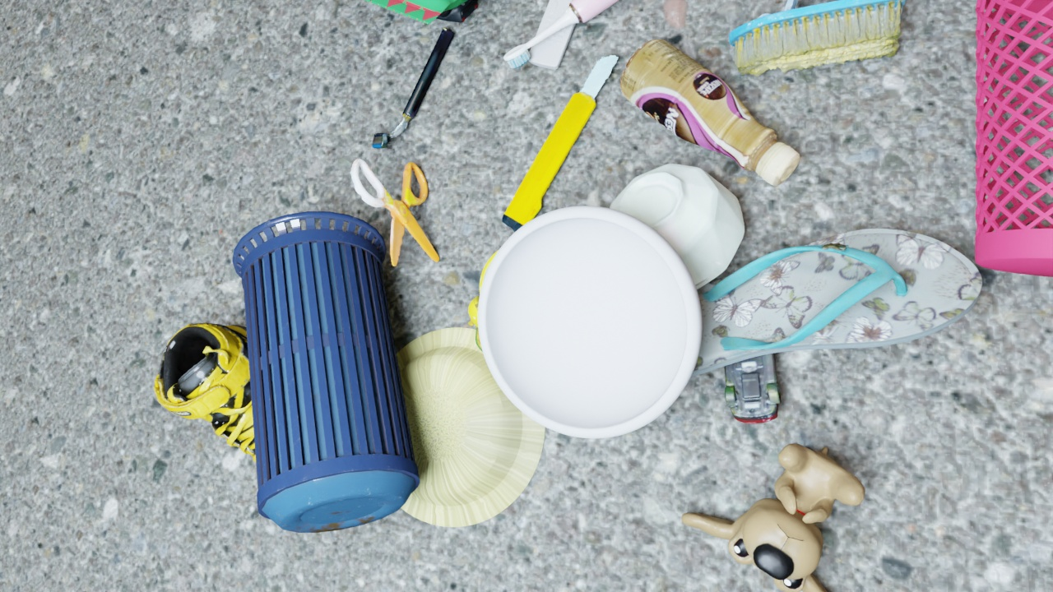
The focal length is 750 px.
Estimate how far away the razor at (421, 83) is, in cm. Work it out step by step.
Edge pixels: (454, 31), (379, 148)
Physical span across the view ≈ 14.3 cm
Apparent span = sqrt((454 - 379)^2 + (148 - 31)^2) = 139 px
Depth = focal length * physical span / apparent span = 750 * 14.3 / 139 = 77.2 cm
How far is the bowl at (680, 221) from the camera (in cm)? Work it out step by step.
Edge pixels: (635, 177), (729, 263)
Physical span across the view ≈ 10.5 cm
Apparent span = sqrt((729 - 635)^2 + (263 - 177)^2) = 127 px
Depth = focal length * physical span / apparent span = 750 * 10.5 / 127 = 62.0 cm
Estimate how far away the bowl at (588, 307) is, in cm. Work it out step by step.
Edge pixels: (588, 206), (588, 437)
Physical span across the view ≈ 18.2 cm
Apparent span = 437 - 206 = 231 px
Depth = focal length * physical span / apparent span = 750 * 18.2 / 231 = 59.1 cm
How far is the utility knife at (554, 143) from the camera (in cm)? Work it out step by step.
Edge pixels: (607, 56), (512, 229)
Physical span across the view ≈ 18.6 cm
Apparent span = sqrt((607 - 512)^2 + (229 - 56)^2) = 197 px
Depth = focal length * physical span / apparent span = 750 * 18.6 / 197 = 70.8 cm
